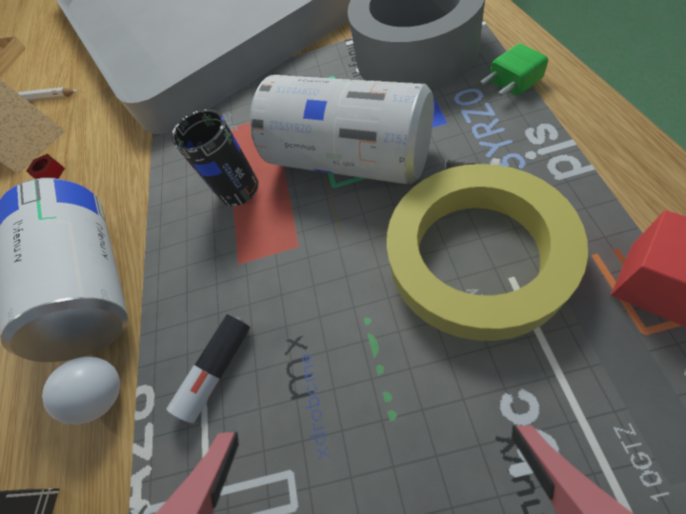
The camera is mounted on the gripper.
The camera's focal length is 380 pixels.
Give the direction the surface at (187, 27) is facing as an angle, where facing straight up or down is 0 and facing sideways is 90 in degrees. ~0°.
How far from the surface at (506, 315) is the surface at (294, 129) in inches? ~7.0 inches.
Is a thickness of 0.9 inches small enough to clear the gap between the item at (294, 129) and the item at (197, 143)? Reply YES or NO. NO.
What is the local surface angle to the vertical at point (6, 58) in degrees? ~1°.
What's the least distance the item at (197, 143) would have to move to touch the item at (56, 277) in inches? ~3.2 inches.
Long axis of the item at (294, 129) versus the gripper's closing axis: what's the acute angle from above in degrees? ~21°.
